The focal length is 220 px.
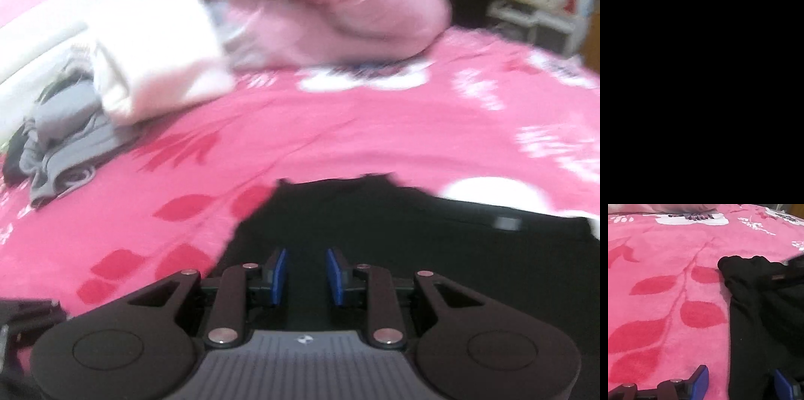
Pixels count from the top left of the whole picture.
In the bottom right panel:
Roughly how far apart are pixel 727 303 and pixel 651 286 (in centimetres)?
8.8

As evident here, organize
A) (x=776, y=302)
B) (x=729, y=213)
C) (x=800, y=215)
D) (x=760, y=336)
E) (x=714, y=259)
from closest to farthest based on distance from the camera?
(x=760, y=336) < (x=776, y=302) < (x=714, y=259) < (x=729, y=213) < (x=800, y=215)

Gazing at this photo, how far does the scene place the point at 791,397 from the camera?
89 millimetres

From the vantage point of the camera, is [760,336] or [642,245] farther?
[642,245]

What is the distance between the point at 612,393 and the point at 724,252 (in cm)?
30.7

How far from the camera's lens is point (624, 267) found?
0.271 meters

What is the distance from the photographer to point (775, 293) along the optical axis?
253mm

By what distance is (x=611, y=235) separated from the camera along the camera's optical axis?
1.178 feet

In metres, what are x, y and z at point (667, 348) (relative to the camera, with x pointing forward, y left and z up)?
(0.167, 0.031, -0.036)

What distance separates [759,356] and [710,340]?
43mm

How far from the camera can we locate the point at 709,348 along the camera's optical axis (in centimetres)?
17.6

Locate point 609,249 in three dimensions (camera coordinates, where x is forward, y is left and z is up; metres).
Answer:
(0.313, 0.154, 0.084)

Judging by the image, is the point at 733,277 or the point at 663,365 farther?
the point at 733,277

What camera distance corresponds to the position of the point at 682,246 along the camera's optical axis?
1.166 ft

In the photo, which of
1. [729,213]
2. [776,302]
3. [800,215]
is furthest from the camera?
[800,215]

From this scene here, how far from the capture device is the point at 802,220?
1.046 m

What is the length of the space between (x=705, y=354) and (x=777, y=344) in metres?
0.067

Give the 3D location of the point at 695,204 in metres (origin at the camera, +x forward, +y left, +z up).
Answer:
(0.554, 0.036, 0.264)

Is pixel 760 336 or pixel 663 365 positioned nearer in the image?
pixel 663 365

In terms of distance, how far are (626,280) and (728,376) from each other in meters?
0.166

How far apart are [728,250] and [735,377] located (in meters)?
0.268

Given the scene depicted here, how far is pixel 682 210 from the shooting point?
54.7 centimetres

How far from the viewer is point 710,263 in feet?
1.041
